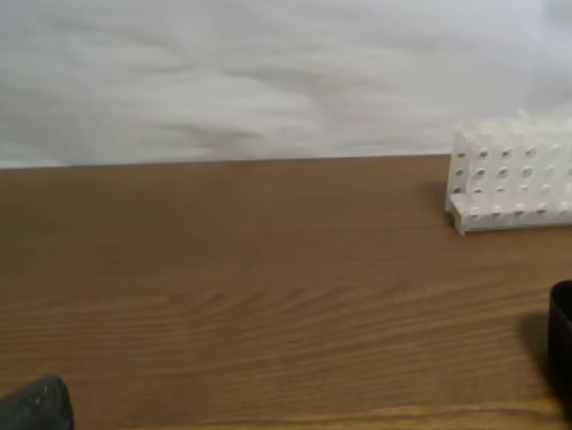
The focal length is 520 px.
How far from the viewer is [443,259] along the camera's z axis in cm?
44.0

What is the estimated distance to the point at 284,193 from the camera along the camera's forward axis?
0.558 meters

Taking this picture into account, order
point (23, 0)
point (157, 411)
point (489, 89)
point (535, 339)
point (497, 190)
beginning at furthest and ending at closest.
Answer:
point (489, 89), point (23, 0), point (497, 190), point (535, 339), point (157, 411)

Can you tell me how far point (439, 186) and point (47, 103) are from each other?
0.454 metres

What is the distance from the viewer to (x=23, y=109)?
61.5 centimetres

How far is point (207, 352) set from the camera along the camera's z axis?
0.354 m

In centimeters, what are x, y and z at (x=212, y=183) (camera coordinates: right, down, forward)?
(-8.1, -3.5, 58.5)

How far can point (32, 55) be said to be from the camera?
22.98 inches

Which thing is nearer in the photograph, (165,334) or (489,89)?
(165,334)

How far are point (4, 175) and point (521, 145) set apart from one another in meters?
0.564

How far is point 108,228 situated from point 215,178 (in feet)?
0.453

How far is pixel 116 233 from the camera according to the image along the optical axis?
1.640 ft

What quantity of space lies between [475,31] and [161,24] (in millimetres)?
345

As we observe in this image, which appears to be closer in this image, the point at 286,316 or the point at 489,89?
the point at 286,316

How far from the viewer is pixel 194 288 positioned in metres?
0.420

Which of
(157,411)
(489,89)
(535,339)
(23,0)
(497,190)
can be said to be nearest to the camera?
(157,411)

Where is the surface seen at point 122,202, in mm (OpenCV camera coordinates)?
(-169, -12, 553)

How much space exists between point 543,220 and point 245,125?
0.346 m

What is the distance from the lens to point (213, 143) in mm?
636

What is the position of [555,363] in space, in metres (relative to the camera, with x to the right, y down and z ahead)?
(0.173, 0.095, 0.319)

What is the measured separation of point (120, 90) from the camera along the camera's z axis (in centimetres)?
60.3

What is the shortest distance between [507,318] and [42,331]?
336 millimetres
